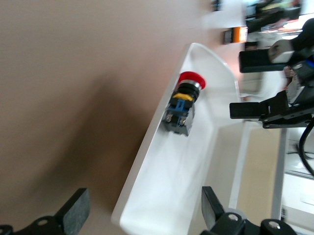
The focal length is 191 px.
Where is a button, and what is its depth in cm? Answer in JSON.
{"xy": [182, 106], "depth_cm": 25.3}
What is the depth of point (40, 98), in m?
0.249
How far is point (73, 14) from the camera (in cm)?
27.3
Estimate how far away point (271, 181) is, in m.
0.326
